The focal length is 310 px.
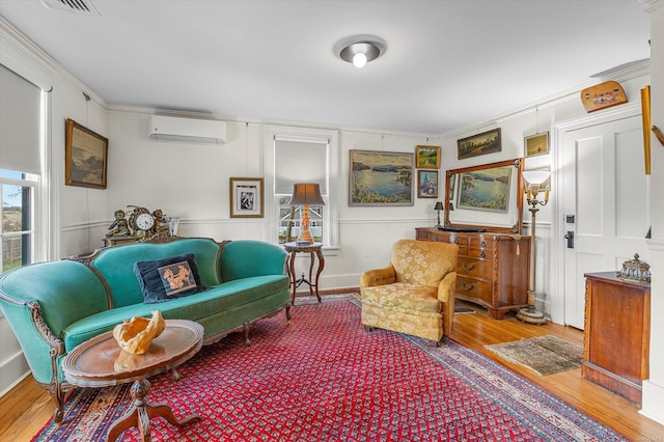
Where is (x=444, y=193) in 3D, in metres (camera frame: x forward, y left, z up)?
(5.23, -1.89, 0.46)

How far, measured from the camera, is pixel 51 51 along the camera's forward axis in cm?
255

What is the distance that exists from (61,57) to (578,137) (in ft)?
16.4

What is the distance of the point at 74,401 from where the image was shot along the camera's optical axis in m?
2.05

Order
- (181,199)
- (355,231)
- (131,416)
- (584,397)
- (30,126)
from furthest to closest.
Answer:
(355,231), (181,199), (30,126), (584,397), (131,416)

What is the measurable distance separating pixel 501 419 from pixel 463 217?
3361 millimetres

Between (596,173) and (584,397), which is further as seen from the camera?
(596,173)

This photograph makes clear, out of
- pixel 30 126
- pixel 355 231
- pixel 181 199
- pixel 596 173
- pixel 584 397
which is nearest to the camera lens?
pixel 584 397

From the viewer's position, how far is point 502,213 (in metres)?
4.13

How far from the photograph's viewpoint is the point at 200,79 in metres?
3.08

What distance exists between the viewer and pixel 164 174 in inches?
160

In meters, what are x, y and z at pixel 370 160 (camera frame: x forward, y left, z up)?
(4.98, -0.62, 0.97)

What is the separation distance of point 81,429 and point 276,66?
293 cm

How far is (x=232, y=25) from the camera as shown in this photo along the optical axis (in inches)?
85.0

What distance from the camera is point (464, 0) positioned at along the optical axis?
1.90 meters

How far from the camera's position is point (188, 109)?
401 centimetres

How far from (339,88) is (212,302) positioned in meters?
2.46

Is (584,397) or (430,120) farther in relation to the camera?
(430,120)

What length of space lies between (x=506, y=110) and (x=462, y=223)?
5.54ft

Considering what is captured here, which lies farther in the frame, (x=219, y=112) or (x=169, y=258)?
(x=219, y=112)

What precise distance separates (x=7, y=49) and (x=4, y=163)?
2.65ft

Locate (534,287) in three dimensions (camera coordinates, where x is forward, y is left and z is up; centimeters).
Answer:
(370, -241, -80)

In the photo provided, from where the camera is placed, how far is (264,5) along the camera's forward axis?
6.40 feet
